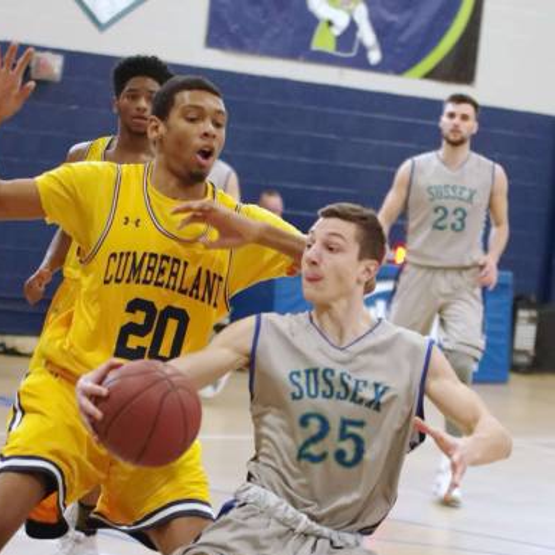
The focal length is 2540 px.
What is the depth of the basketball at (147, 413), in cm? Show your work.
Edge pixels: (92, 423), (201, 422)
Actual span ≈ 27.8 cm
Span in pixels = √((201 - 92)² + (423 - 422)²) = 109 px
Depth = focal length · actual span / span in pixels = 2540 · 27.8 / 109 = 647.8 cm
